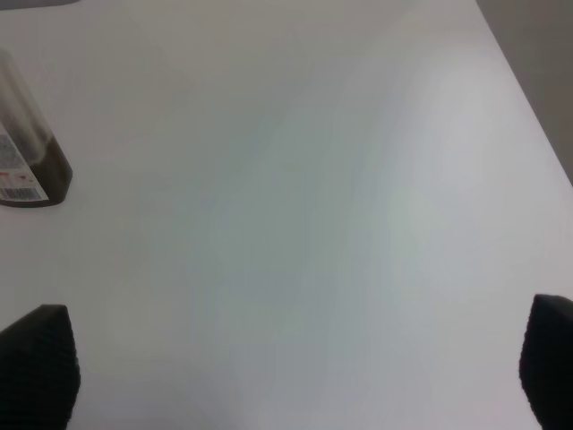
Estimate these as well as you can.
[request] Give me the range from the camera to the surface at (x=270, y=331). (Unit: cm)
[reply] 36.5 cm
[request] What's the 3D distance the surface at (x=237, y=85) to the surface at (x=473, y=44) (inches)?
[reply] 10.1 in
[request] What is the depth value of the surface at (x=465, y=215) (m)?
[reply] 0.435 m
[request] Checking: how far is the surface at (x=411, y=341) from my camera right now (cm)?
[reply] 36.4 cm
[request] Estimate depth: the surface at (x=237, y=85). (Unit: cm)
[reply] 52.5 cm
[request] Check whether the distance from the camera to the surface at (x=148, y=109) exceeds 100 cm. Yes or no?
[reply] no
